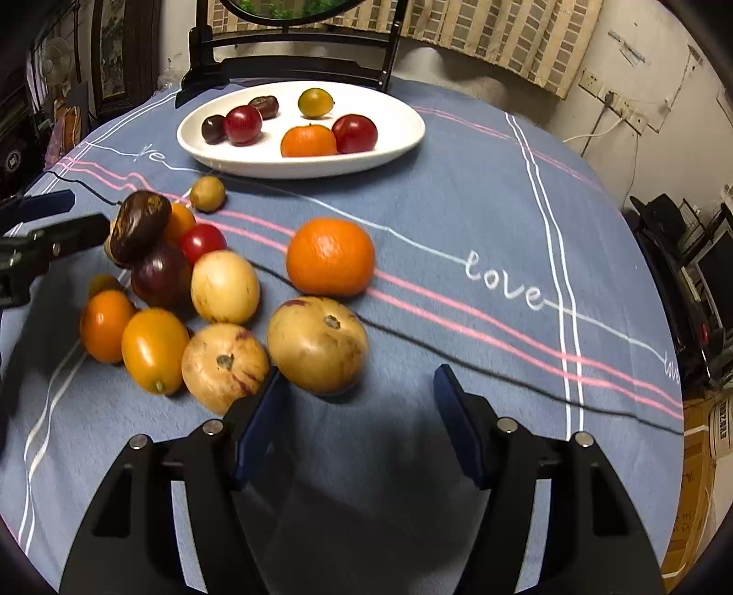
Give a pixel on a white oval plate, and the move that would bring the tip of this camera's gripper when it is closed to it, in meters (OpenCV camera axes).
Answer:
[394, 151], offset (0.023, -0.150, 0.066)

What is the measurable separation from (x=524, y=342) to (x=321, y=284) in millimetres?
127

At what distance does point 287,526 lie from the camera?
0.288 ft

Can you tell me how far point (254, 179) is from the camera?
20.7 centimetres

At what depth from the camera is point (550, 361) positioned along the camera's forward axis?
147mm

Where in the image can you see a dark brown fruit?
(137,224)

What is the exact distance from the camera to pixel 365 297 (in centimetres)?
15.8

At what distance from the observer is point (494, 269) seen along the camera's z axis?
0.598 feet

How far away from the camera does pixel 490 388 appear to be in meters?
0.135

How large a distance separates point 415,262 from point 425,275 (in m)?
0.012

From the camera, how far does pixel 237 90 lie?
1.117 feet

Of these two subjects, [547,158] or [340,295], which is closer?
[340,295]

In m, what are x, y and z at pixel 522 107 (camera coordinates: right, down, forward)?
(0.567, -0.682, 0.711)

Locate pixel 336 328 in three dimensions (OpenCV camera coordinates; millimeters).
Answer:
(-10, 12, 110)

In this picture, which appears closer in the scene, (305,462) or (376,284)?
(305,462)

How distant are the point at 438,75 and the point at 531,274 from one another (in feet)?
3.160

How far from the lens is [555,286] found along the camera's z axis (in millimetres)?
181

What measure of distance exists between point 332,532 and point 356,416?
2.26 inches
